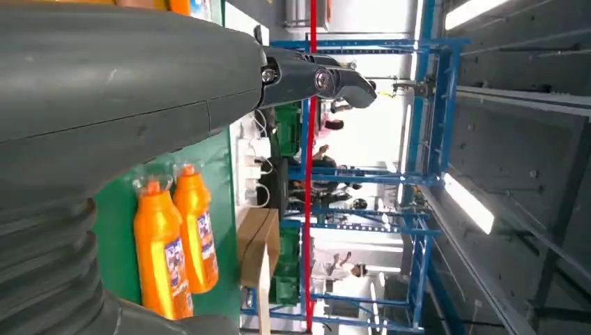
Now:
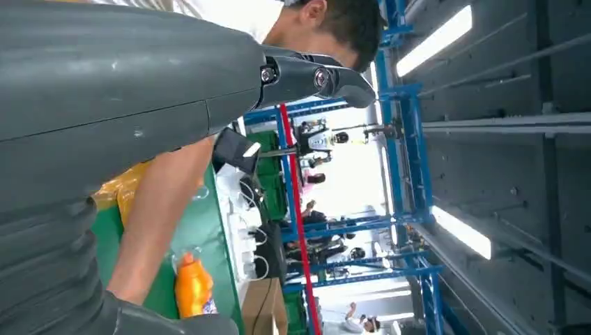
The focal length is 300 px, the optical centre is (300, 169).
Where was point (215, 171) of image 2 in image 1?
hidden
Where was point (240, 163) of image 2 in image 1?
hidden
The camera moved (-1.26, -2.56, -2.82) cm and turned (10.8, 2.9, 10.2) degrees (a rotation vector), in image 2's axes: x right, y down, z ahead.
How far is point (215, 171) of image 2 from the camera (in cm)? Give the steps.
Match in image 1: hidden, so can't triangulate
Depth by eye ≈ 94.0 cm
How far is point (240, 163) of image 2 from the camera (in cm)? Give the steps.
Match in image 1: hidden, so can't triangulate
Depth by eye ≈ 97.7 cm
